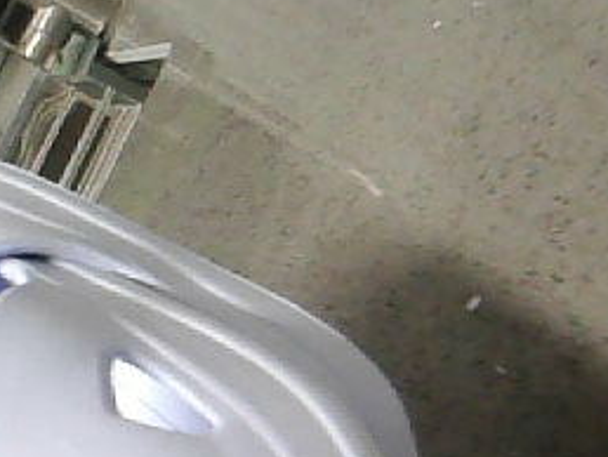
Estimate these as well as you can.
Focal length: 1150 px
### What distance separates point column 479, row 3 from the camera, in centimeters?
~46.0 centimeters

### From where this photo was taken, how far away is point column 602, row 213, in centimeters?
~32.7 centimeters

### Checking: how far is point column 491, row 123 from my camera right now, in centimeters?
~40.5 centimeters

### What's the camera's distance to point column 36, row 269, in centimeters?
~23.6 centimeters

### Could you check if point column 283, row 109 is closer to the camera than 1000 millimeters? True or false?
True

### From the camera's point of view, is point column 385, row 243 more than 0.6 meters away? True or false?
False

